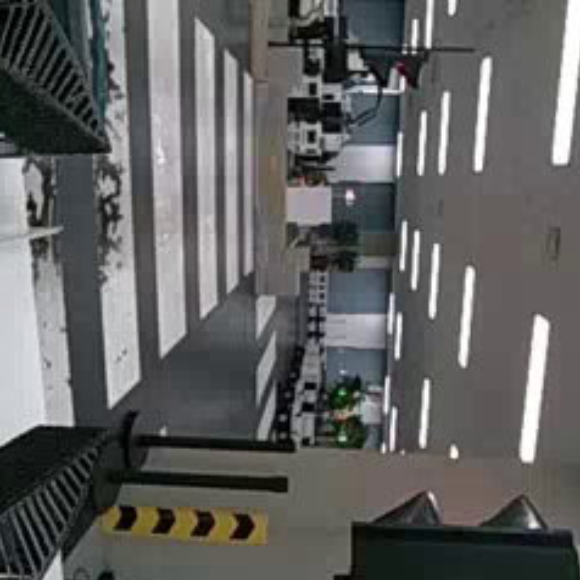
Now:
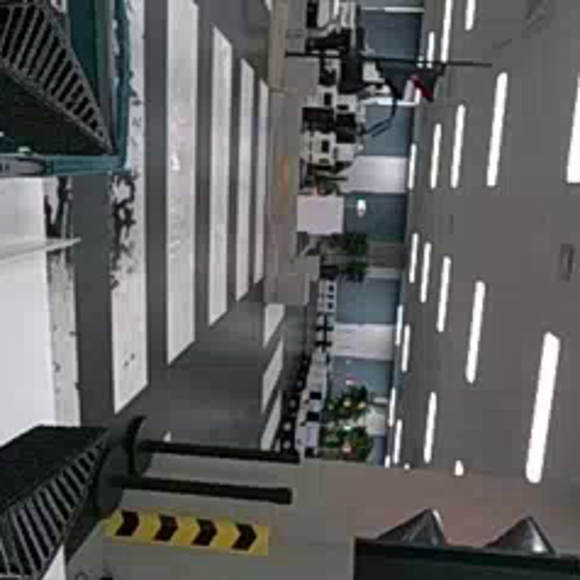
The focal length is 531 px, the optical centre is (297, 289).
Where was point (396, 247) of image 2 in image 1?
[385, 235]
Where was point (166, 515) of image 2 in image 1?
[164, 508]
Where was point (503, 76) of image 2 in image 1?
[487, 61]
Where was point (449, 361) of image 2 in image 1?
[441, 348]
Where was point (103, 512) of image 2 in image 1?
[101, 508]
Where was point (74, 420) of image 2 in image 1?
[68, 417]
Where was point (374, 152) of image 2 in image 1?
[360, 141]
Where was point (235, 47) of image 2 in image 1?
[217, 38]
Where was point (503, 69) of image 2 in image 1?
[486, 54]
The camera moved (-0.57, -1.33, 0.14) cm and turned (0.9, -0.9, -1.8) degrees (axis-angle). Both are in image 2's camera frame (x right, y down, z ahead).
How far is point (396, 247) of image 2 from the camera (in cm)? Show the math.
Same point in image 1: (385, 235)
Lens distortion: small
Corrected for the turn = (385, 235) rotated by (-0.9, 0.9, 1.8) degrees = (395, 246)
Parallax in x = 395 - 396 = -1 px, too small to triangulate
Depth ~ 1319.5 cm
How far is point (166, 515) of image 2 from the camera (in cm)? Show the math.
Same point in image 1: (164, 508)
Lens distortion: small
Corrected for the turn = (164, 508) rotated by (-0.9, 0.9, 1.8) degrees = (165, 513)
Parallax in y = 513 - 515 = -2 px, too small to triangulate
Depth ~ 250.8 cm
